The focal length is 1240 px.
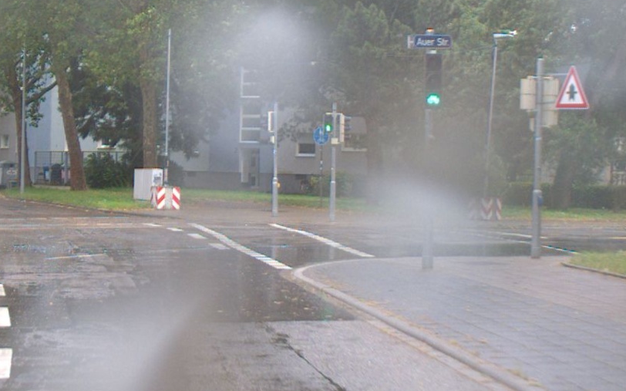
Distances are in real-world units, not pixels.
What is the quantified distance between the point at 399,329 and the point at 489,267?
7236 millimetres

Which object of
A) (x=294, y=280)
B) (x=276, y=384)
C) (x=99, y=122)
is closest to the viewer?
(x=276, y=384)

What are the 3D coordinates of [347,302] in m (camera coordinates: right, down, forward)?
(0.38, 1.17, 14.37)

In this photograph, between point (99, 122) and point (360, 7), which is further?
point (99, 122)

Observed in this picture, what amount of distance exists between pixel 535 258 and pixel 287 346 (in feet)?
36.3

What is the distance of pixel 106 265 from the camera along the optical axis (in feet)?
62.6

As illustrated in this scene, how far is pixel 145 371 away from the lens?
9.43 meters

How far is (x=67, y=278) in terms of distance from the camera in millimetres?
16450

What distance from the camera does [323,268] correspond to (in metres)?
18.8

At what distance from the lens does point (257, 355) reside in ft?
33.6

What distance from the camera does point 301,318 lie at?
12597 millimetres

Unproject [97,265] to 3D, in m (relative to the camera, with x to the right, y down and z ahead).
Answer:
(-3.31, 1.03, 19.01)

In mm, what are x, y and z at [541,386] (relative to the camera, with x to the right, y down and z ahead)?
(1613, 1290, 9034)

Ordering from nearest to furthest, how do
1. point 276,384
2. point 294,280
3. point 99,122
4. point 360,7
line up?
point 276,384 → point 294,280 → point 360,7 → point 99,122

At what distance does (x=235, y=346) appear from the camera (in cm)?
1074

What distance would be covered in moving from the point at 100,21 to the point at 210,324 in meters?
35.2

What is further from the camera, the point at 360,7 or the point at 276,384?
the point at 360,7

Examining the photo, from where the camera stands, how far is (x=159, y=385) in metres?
8.74

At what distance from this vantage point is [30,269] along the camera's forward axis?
17983 mm

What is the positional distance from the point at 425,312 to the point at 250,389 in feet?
15.4

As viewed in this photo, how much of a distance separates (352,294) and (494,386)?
5924mm

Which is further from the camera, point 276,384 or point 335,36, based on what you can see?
point 335,36

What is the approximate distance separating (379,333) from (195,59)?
33.2 m
